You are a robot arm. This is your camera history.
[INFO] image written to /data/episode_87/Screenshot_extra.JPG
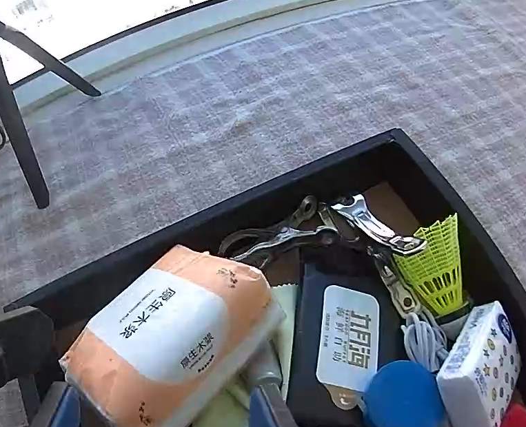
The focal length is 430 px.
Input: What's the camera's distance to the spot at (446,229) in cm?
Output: 25 centimeters
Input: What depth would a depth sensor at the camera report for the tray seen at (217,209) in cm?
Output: 28 centimeters
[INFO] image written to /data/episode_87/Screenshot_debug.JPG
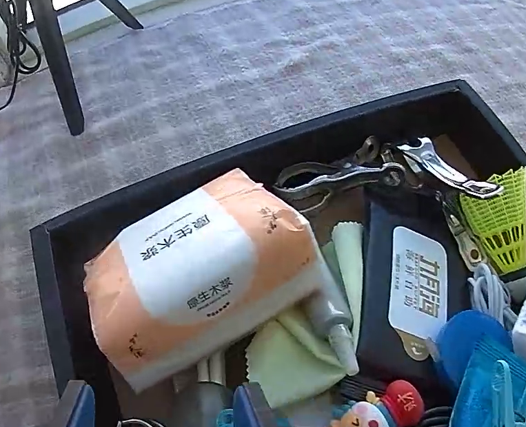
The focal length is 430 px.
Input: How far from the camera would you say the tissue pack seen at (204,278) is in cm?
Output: 18 centimeters
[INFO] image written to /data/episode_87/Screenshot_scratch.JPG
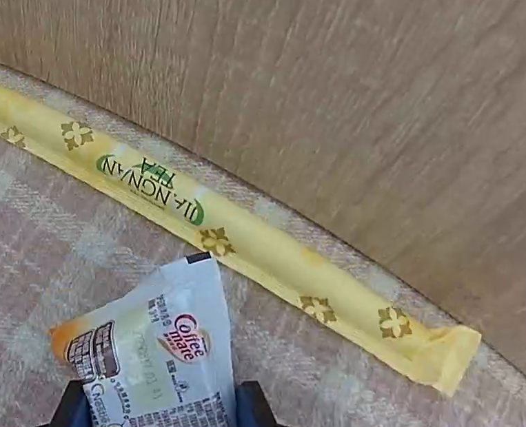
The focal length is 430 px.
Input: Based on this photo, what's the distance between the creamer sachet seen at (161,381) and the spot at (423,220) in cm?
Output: 9 centimeters
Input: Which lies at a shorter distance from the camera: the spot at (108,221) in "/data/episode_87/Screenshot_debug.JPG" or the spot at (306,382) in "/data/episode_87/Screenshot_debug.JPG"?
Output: The spot at (306,382) in "/data/episode_87/Screenshot_debug.JPG"
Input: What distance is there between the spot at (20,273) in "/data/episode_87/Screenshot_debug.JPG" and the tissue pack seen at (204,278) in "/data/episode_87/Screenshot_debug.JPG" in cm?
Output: 17 centimeters
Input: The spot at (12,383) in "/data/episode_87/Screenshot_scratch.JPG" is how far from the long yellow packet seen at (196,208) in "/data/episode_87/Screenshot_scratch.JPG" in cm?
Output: 8 centimeters
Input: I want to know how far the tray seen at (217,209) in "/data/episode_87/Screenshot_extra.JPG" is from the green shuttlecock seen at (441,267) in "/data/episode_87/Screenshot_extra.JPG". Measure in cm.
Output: 15 centimeters
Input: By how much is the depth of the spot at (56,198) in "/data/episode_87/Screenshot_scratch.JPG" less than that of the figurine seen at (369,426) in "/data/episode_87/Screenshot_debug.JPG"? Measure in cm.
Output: 3 centimeters
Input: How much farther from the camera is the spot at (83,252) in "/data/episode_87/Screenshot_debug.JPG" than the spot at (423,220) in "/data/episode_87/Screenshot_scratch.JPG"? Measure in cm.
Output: 12 centimeters
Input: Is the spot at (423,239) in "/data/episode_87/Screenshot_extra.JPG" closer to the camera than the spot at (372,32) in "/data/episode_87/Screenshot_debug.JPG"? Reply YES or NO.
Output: YES
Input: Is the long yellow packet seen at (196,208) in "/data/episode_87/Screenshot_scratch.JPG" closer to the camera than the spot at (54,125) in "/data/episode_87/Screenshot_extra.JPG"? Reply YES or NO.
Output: YES
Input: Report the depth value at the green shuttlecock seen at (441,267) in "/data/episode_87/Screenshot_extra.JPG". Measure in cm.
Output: 25 centimeters
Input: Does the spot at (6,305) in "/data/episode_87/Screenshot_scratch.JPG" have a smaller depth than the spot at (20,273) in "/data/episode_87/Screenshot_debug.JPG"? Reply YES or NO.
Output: YES
